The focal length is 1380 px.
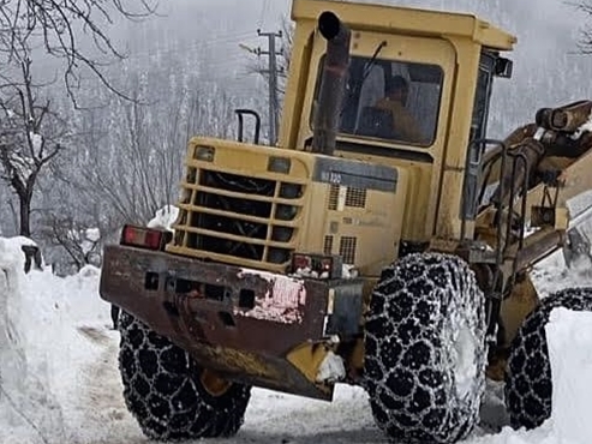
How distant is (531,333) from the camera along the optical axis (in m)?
9.77

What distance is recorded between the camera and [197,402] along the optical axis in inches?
384

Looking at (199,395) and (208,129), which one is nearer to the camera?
(199,395)

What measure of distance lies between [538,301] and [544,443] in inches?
117

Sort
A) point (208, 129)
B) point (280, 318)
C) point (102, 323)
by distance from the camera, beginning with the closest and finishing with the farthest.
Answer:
point (280, 318)
point (102, 323)
point (208, 129)

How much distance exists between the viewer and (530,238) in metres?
10.4

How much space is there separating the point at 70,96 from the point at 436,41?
9.65 ft

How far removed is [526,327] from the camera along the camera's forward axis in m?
9.86

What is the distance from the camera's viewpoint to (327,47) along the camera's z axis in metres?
9.42

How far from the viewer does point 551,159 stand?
10.9 meters

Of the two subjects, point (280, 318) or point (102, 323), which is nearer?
point (280, 318)

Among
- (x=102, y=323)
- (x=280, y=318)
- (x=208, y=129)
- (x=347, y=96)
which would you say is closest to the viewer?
(x=280, y=318)

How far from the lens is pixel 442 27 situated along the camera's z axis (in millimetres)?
9616

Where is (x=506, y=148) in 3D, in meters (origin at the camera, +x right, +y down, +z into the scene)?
(1.58, -0.56, 10.30)

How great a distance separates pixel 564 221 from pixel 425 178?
136cm

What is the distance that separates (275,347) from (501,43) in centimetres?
303

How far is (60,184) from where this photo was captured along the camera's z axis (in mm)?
64039

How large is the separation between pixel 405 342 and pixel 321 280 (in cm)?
76

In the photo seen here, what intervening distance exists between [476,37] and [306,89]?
4.60 ft

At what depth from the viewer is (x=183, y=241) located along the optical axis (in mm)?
9033

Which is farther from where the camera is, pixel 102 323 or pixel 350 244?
pixel 102 323

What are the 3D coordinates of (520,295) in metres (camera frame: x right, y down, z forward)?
(1.76, 0.58, 10.75)

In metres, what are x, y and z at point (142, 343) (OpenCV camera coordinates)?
(-1.06, 0.84, 9.66)
